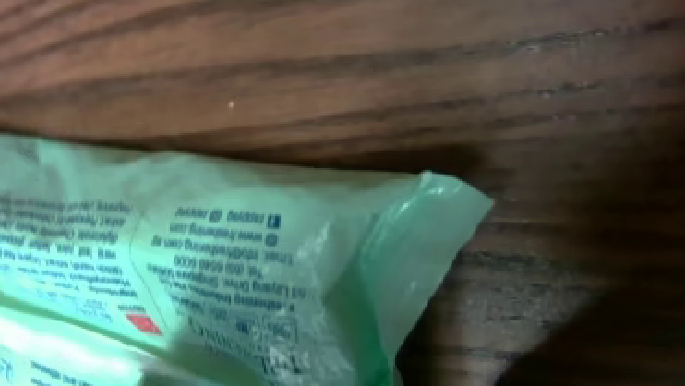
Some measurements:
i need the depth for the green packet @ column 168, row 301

8.7 centimetres

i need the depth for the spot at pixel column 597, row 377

8.4 centimetres

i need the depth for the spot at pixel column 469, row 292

8.7 centimetres

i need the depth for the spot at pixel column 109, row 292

9.2 centimetres

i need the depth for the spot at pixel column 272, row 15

8.5 centimetres

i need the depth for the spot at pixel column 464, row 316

8.9 centimetres

